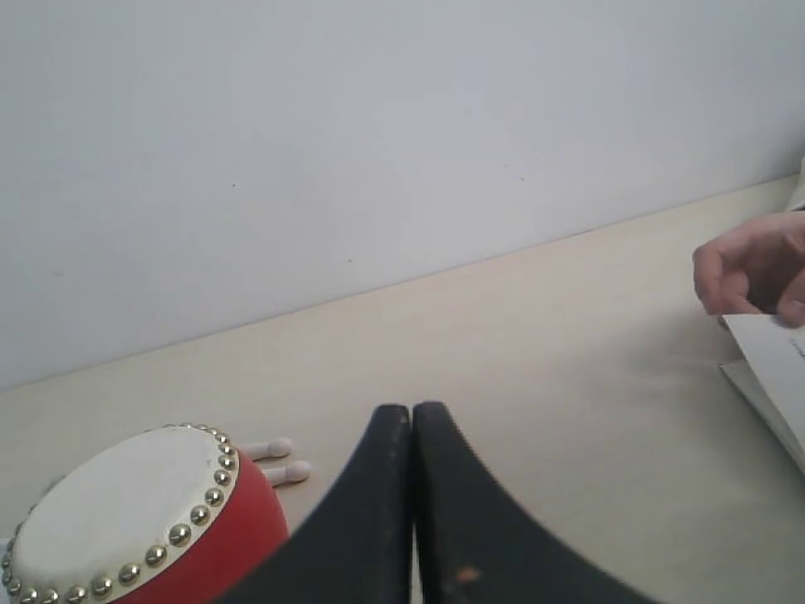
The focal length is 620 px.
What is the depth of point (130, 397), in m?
0.641
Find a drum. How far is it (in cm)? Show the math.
Position in the image: (169, 516)
Endpoints: (29, 514), (282, 514)
Size in pixels = 282 − 29 = 253 px
Real size ≈ 12.3 cm
Distance from the camera = focal length × real size ÷ size in pixels = 620 × 12.3 ÷ 253 = 30.1 cm
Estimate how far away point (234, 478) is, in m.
0.304
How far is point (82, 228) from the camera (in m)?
0.646
